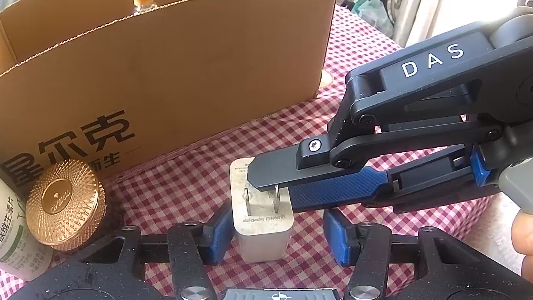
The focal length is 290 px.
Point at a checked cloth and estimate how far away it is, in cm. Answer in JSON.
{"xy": [314, 118], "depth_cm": 22.2}
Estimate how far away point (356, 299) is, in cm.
6.1
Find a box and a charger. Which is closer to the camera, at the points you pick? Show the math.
Box: at (158, 71), depth ~ 14.2 cm
Charger: at (261, 216), depth ~ 11.5 cm
Comparison: 11.5 < 14.2
Answer: charger
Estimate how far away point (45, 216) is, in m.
0.111
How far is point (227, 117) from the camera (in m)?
0.200
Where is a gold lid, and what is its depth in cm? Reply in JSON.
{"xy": [64, 205], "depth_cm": 11.7}
